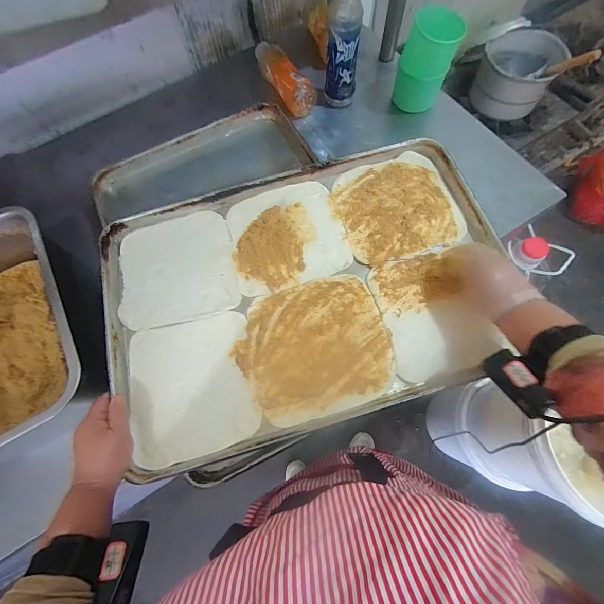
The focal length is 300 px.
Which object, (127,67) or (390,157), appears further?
(127,67)

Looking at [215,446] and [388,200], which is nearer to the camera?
[215,446]

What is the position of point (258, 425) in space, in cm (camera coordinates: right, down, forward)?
(-6.0, 16.9, 41.2)

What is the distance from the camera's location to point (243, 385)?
1.401 ft

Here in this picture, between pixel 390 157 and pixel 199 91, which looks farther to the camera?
pixel 199 91

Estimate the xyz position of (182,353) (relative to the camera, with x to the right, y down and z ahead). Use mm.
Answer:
(-176, 75, 444)

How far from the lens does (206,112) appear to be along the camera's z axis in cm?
77.1

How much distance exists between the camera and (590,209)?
1.36m

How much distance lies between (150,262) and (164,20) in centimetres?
62.6

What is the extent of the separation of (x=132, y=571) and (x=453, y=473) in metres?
1.15

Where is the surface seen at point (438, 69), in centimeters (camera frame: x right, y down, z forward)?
(28.3, -48.5, 62.7)

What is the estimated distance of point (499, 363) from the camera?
0.34m

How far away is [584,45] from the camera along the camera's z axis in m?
1.33

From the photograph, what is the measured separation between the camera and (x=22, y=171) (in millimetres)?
715

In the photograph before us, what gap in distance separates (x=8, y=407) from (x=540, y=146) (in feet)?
5.86

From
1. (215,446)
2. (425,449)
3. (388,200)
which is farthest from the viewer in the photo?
(425,449)

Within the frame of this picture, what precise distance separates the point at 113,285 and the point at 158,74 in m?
0.66

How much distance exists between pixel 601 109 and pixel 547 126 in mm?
390

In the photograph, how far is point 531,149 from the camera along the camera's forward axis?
123.1cm

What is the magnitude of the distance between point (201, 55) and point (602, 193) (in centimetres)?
165.7

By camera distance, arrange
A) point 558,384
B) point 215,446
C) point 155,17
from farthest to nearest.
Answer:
point 155,17, point 215,446, point 558,384

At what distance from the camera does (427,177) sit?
1.721 ft

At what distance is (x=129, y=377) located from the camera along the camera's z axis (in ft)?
1.44
